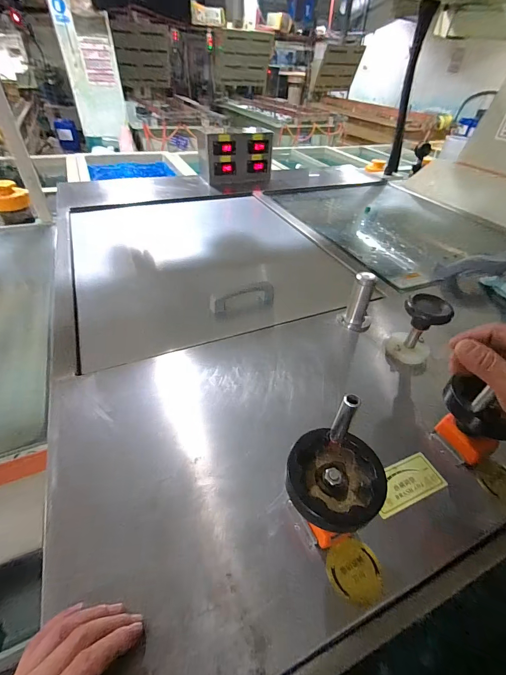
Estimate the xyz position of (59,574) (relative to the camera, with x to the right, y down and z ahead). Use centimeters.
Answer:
(-19.9, 24.5, 30.8)

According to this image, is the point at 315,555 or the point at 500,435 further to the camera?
the point at 500,435

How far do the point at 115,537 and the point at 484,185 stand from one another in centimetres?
163.0

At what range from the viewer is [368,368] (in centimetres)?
54.4

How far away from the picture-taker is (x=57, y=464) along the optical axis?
394 millimetres

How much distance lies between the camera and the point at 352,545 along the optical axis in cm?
33.2

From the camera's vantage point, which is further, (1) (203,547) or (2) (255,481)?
(2) (255,481)

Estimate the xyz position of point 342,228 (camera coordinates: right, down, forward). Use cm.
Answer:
(32.8, -39.7, 112.3)

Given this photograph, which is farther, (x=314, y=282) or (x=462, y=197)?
(x=462, y=197)

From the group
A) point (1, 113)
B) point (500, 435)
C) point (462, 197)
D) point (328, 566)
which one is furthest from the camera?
point (462, 197)

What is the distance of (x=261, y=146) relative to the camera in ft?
4.516

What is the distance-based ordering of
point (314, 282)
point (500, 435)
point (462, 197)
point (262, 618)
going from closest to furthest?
point (262, 618), point (500, 435), point (314, 282), point (462, 197)

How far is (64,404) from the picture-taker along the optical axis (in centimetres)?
45.7

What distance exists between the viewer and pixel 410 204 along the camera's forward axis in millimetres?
1423

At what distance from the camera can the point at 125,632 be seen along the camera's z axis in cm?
24.7

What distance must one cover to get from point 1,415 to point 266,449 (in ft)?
2.138

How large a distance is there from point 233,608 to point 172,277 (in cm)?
64.4

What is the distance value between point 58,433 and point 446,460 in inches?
21.47

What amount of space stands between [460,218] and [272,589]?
1.438m

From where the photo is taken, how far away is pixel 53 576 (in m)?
0.307

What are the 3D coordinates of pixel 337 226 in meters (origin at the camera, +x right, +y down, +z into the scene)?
(0.312, -0.407, 1.134)

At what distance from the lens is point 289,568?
313 mm
